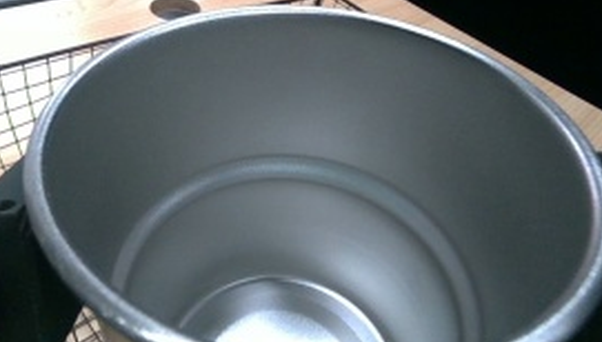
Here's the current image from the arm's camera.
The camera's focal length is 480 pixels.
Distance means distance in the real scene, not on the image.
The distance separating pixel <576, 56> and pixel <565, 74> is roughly 4.4 centimeters.
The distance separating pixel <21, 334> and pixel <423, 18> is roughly 52.9 centimeters.
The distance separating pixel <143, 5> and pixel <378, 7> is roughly 25.1 centimeters.
